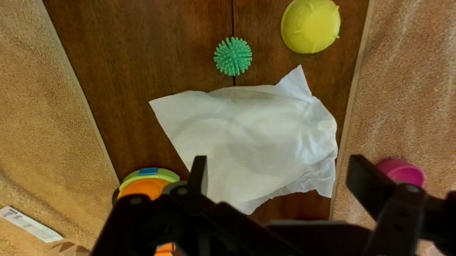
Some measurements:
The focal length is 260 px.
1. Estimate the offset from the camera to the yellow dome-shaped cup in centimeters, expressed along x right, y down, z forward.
7.7, -10.6, 24.9
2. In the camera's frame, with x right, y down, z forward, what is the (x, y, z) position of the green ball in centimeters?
0.4, -8.5, 28.7
